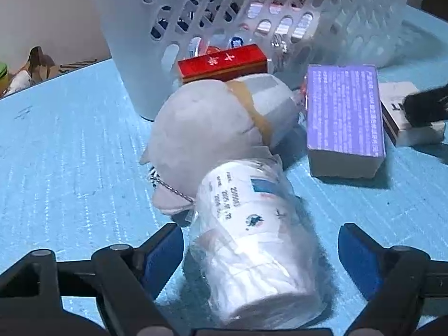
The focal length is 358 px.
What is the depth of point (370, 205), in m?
0.18
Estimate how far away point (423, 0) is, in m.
1.18
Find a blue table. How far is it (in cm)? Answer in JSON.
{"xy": [35, 154], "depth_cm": 24.4}
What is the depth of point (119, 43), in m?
0.21
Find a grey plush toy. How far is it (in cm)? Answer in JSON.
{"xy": [211, 121], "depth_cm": 16.5}
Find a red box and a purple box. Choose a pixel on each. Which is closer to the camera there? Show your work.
Red box: at (222, 61), depth: about 21.7 cm
Purple box: at (344, 110), depth: about 17.3 cm
Depths: 17.3 < 21.7
Closer to the camera: purple box
